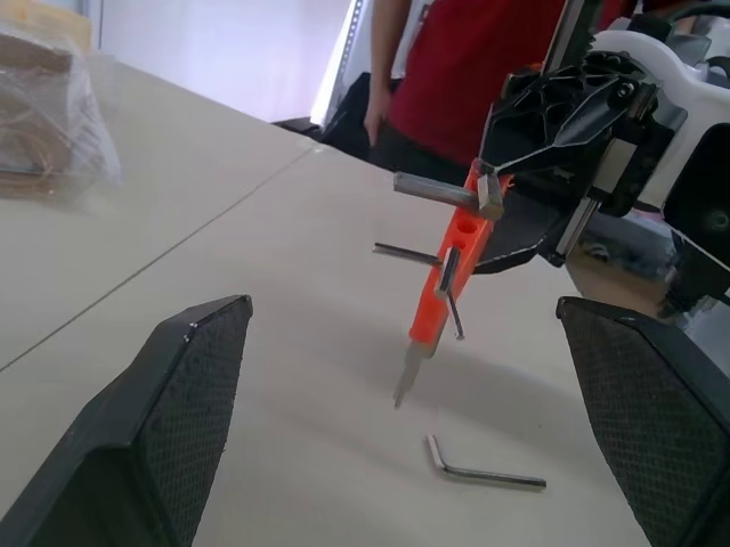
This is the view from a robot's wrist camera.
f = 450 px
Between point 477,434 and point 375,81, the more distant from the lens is point 375,81.
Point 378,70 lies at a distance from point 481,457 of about 82.4 centimeters.
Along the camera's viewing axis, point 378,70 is 89.5 centimeters out.
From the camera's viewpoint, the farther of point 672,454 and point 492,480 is point 492,480.
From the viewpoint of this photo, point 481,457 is 25.0 centimeters away.
